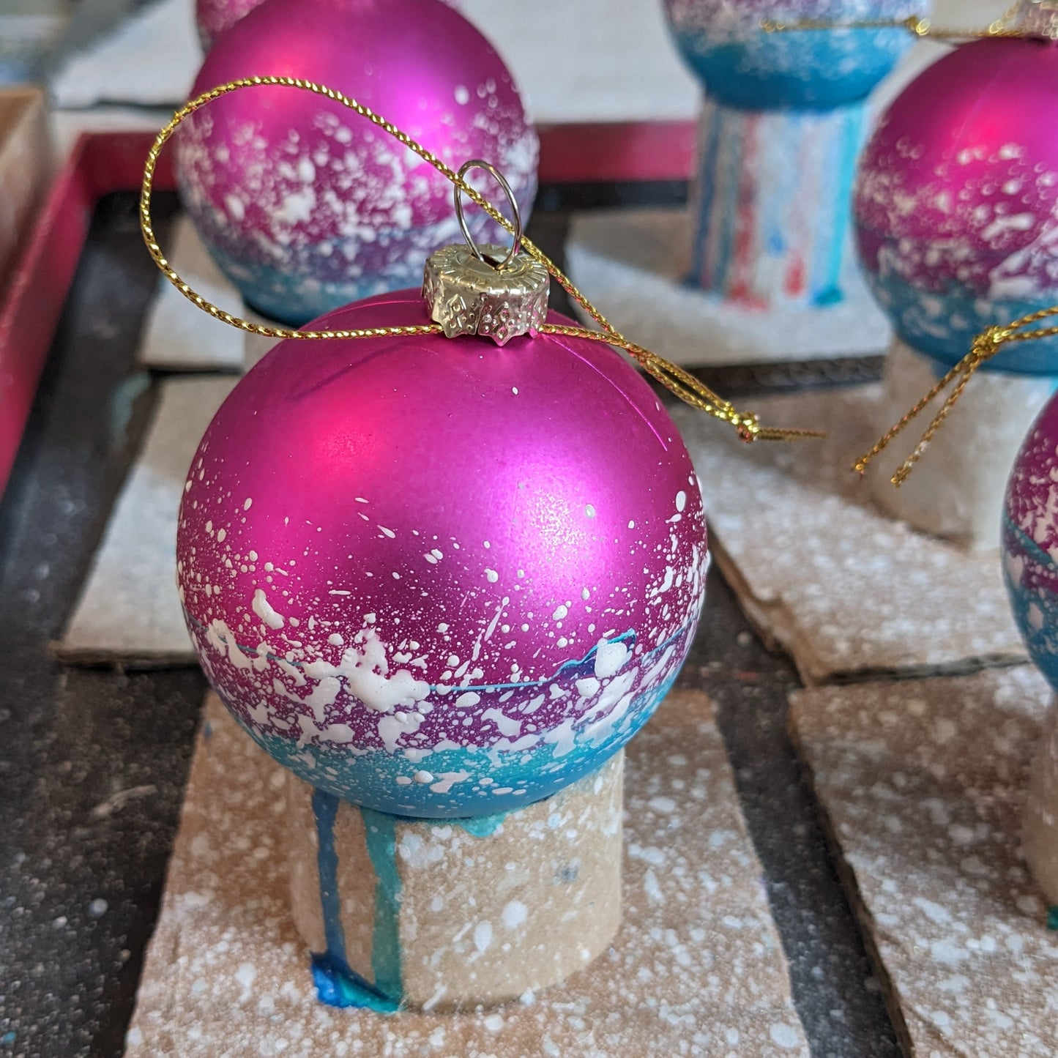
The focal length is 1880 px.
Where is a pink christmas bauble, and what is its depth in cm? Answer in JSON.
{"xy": [439, 562], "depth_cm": 21.6}
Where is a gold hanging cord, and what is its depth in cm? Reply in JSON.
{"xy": [611, 337], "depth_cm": 24.1}
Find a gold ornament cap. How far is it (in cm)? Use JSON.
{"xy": [485, 282], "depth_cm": 22.1}
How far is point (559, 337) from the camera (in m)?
0.233
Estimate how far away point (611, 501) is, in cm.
22.2
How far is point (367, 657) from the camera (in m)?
0.218
